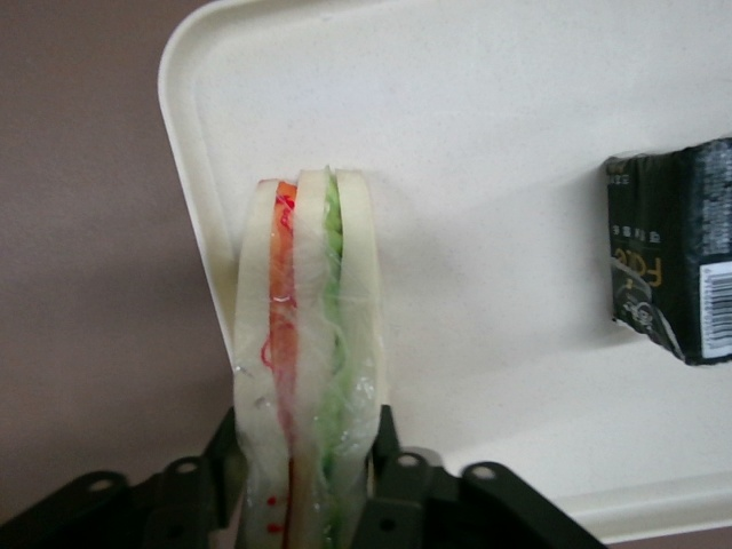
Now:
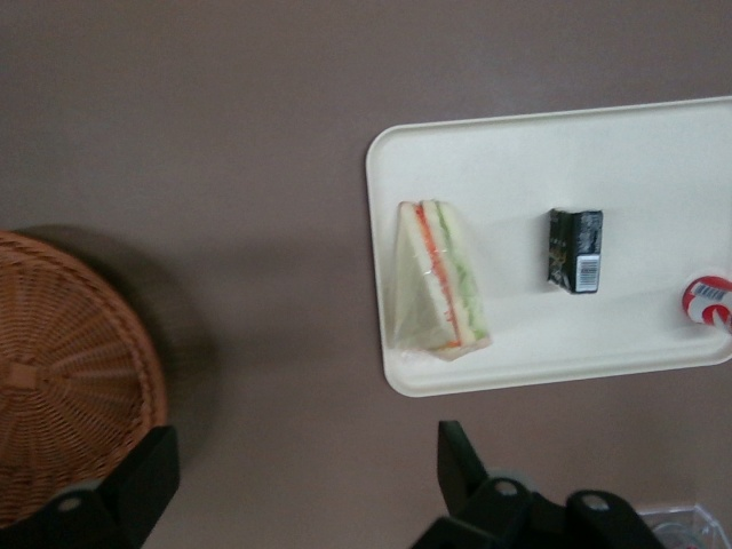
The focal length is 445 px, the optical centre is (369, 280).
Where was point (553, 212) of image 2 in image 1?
[612, 163]
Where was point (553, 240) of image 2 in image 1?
[619, 231]
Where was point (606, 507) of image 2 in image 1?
on the gripper
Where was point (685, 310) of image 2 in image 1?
out of view
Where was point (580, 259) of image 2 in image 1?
[708, 272]
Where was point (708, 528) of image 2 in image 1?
out of view
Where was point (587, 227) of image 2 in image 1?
[723, 182]
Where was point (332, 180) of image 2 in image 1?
[111, 150]
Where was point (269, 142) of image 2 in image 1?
out of view
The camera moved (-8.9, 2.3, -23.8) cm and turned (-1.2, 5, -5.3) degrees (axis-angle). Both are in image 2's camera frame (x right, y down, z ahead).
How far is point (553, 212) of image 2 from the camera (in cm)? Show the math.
Match in image 1: (612, 163)
Lens distortion: small
With the camera's turn undone = (612, 163) rotated by (1.2, -5, 5.3) degrees = (575, 179)
Parallax in y = 179 − 212 = -33 px
Pixels from centre = 179 − 280 = -101 px
Depth = (focal length × move down − pixels from centre × move ahead) / parallax = (445 × 2.3 − (-101) × (-23.8)) / (-33) = (1023.5 − 2403.8) / (-33) = -1380.3 / (-33) = 41.8 cm
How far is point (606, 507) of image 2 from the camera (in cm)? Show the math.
Match in image 1: it moves with the camera, so can't triangulate
Depth by eye ≈ 9.5 cm
